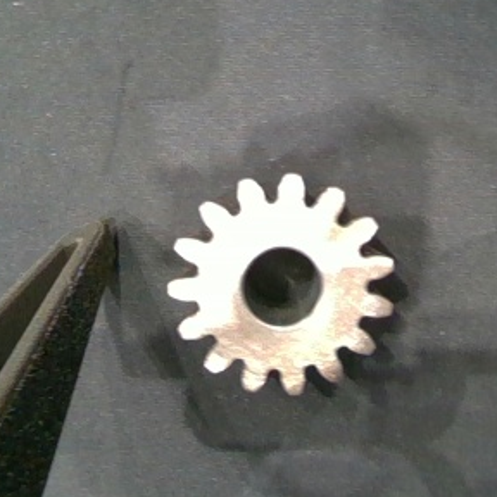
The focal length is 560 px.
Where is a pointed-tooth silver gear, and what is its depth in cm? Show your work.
Location: (275, 225)
Edge pixels: (169, 284), (368, 284)
Span in pixels = 368 - 169 = 199 px
Actual span ~ 3.8 cm
Distance = focal length * actual span / span in pixels = 560 * 3.8 / 199 = 10.7 cm
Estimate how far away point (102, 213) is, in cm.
12.9
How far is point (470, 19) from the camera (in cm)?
12.6
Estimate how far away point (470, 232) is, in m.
0.132
